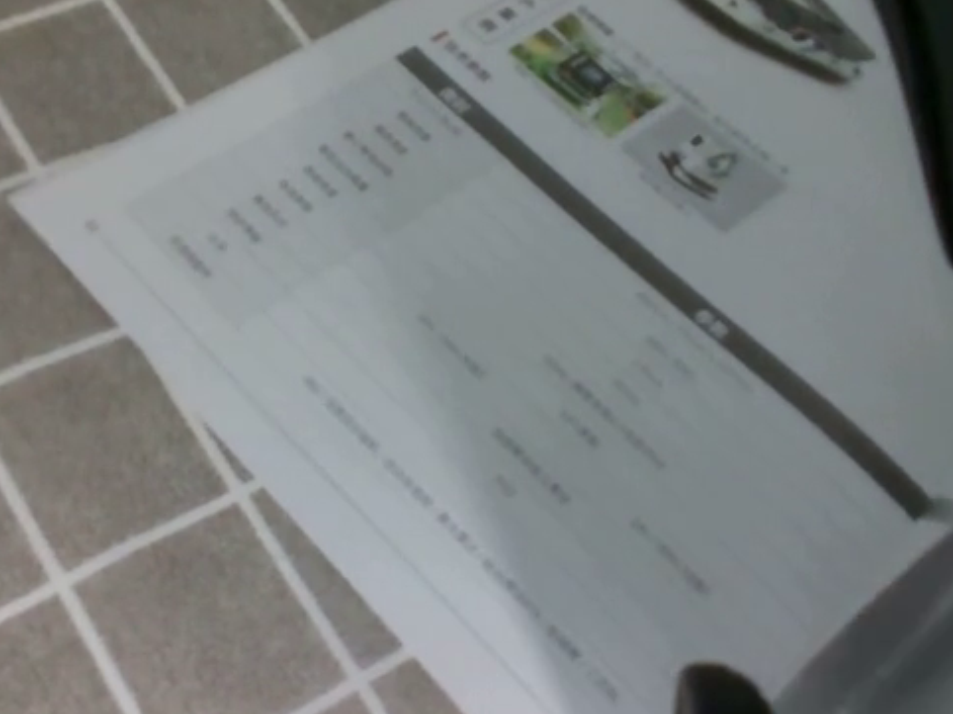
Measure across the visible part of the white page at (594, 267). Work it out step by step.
Real span ~ 18.7 cm
Endpoints: (372, 18), (878, 587)
Apparent span = sqrt((878 - 372)**2 + (587 - 18)**2) = 761 px
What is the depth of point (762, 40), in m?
0.329
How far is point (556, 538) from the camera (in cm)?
25.0
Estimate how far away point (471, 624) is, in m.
0.240
